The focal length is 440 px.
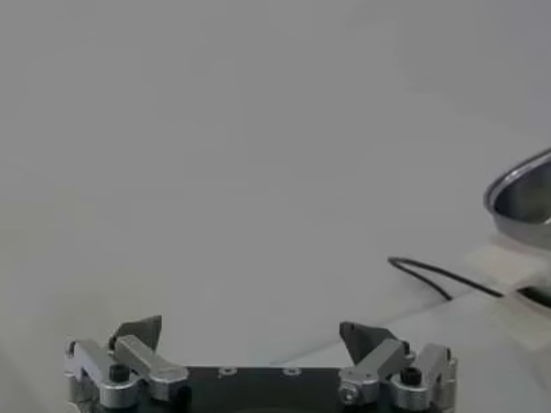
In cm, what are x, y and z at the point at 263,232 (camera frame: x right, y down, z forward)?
(-2.0, 3.9, 67.7)

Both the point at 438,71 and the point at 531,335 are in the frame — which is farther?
the point at 438,71

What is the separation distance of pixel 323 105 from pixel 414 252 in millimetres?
267

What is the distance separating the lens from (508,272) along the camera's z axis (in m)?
0.369

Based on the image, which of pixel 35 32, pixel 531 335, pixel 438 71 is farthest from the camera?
pixel 438 71

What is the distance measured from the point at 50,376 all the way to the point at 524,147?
0.823 m

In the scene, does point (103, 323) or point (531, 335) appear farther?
point (103, 323)

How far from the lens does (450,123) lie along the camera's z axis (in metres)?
0.674

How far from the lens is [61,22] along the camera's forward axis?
59.3cm

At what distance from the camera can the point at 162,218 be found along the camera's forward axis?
25.84 inches

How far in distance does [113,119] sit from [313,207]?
0.321 metres

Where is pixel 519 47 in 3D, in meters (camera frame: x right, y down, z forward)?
(0.338, -0.221, 0.661)

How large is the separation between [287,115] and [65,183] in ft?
1.123

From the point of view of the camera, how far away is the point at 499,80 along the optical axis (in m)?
0.668

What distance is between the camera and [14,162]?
0.616 m

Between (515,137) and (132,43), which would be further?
(515,137)

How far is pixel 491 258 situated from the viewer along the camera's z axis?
1.294ft

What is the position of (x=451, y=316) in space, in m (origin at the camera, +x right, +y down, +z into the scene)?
(0.263, 0.166, 0.689)

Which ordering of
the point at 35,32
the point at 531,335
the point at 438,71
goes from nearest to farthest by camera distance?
1. the point at 531,335
2. the point at 35,32
3. the point at 438,71

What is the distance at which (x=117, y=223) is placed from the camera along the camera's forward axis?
0.650 m

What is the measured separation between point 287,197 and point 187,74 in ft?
0.747

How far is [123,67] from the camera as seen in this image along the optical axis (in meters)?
0.612

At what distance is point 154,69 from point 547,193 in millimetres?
509
